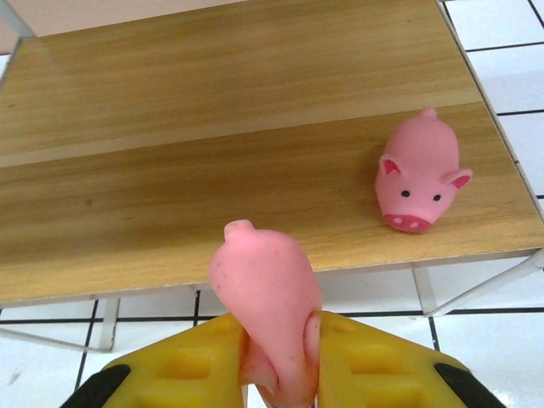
For this image, determine the depth of the shelf at x=169, y=212.
Answer: approximately 16.2 cm
Depth to the pink pig at x=262, y=285, please.
Answer: approximately 8.0 cm
Please determine whether the spot at x=459, y=325 is closer to the camera than the spot at x=325, y=243.
Answer: nope
Does the spot at x=478, y=348 fall at a range of less than 41 cm from the camera?
Answer: yep
Checking: how far is the pink pig at x=262, y=285 from the shelf at x=169, y=212?
Answer: approximately 9.6 cm
For this image, determine the depth of the spot at x=494, y=195.
Answer: approximately 14.3 cm
What's the camera depth reading for the spot at x=529, y=272?
Answer: approximately 14.7 cm
Looking at this photo, is the spot at x=341, y=141 or the spot at x=79, y=309 farther from where the picture was taken?
Answer: the spot at x=79, y=309
